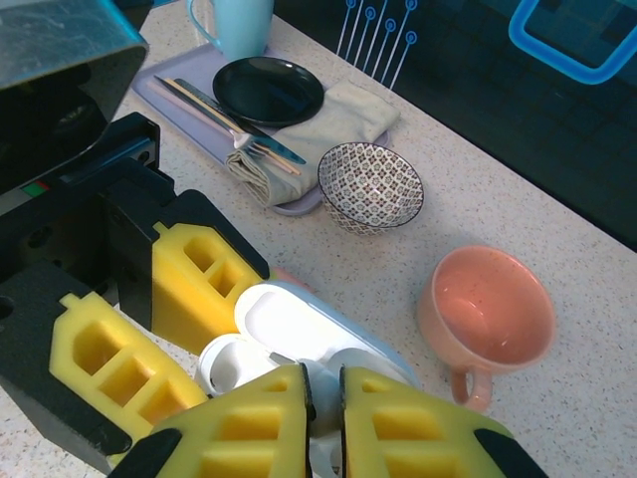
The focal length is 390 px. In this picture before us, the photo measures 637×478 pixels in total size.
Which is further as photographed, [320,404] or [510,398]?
[510,398]

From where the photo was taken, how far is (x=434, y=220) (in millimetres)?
486

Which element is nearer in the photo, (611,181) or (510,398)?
(510,398)

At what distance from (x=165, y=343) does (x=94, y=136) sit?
288mm

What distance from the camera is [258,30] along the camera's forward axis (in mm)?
536

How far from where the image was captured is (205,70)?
551mm

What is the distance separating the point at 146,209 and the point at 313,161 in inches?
14.77

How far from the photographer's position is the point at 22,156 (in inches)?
3.08

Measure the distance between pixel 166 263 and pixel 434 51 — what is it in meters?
0.551

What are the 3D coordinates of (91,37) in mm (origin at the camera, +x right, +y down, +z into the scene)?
(-36, -33, 61)

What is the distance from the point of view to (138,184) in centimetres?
12.0

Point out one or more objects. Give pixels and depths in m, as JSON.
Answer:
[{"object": "folded napkin", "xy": [348, 110], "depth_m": 0.529}, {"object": "salmon-pink cup", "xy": [488, 319], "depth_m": 0.405}, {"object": "lavender tray", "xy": [191, 128], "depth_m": 0.487}, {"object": "black plate", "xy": [270, 90], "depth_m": 0.532}, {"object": "pale blue mug", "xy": [240, 20], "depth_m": 0.514}, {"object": "patterned bowl", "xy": [370, 184], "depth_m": 0.468}]

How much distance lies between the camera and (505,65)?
499mm

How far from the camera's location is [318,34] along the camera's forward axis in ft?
2.123

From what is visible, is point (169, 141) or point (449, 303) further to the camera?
point (169, 141)

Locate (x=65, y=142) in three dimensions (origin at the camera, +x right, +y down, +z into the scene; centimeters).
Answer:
(-5.7, -2.2, 8.6)

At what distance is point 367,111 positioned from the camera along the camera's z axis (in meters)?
0.530

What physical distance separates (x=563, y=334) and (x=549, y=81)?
1.003 feet
